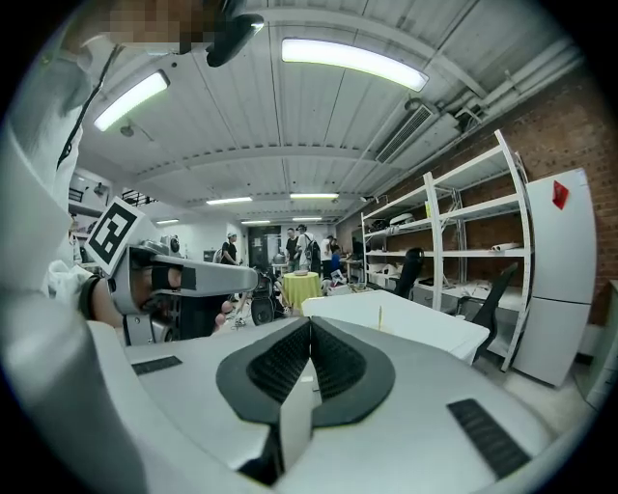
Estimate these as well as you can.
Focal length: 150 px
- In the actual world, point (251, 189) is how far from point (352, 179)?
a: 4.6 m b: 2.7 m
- b
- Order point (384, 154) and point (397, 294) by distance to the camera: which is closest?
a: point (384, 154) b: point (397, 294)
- b
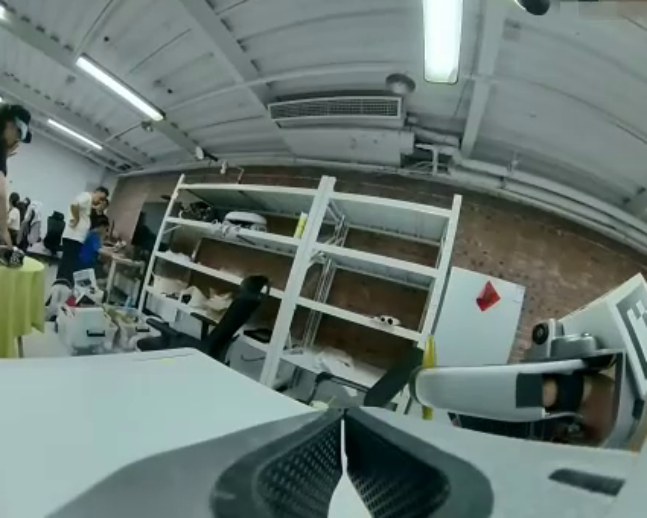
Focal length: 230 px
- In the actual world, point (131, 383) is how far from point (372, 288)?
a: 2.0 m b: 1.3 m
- a
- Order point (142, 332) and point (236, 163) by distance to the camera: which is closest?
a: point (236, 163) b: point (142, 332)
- b
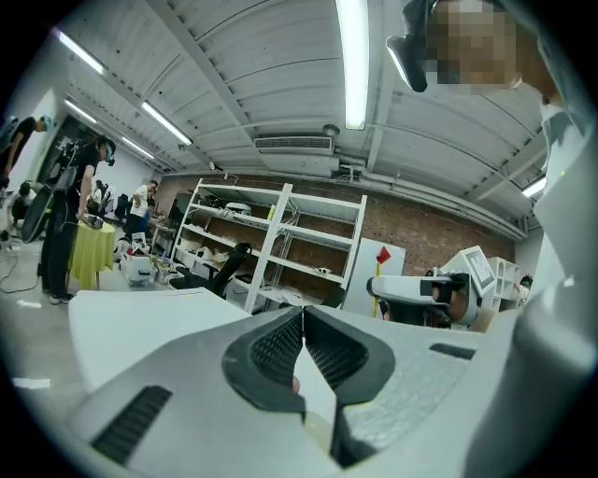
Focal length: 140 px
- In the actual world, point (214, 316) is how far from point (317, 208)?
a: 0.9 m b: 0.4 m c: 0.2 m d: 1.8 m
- d
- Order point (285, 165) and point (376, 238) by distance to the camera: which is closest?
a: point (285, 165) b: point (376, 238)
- b
